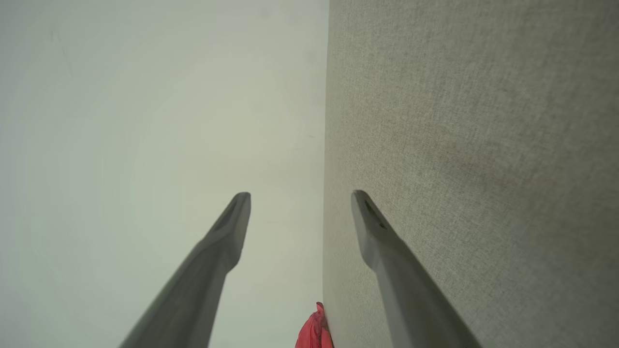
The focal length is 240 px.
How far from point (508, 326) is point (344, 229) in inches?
8.90

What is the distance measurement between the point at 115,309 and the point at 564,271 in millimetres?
1162

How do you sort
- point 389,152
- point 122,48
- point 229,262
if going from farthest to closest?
1. point 122,48
2. point 389,152
3. point 229,262

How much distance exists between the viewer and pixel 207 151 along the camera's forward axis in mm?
601

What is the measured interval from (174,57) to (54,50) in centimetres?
24.2

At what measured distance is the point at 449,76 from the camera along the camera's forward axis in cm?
13.1

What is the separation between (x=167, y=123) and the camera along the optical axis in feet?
1.83

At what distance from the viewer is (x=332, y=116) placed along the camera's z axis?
1.141ft

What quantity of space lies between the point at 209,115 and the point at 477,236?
23.00 inches

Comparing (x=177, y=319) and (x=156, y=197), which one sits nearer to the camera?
(x=177, y=319)

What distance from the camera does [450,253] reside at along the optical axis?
147 millimetres

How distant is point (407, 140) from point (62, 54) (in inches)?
27.42

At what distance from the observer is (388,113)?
0.19 metres

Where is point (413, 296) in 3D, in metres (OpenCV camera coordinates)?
(0.028, 0.029, 0.065)

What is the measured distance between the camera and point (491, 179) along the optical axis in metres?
0.12

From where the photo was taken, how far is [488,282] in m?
0.12

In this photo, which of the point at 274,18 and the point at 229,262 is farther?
the point at 274,18

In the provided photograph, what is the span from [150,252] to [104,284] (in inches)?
9.07

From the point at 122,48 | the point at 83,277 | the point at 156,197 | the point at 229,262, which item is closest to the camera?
the point at 229,262

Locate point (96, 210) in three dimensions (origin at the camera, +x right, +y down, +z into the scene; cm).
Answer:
(-59.2, 5.1, 63.4)

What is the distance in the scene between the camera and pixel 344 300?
37.5cm

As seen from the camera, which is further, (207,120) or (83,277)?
(83,277)

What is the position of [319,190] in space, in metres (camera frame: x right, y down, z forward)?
(0.025, -0.007, 0.699)
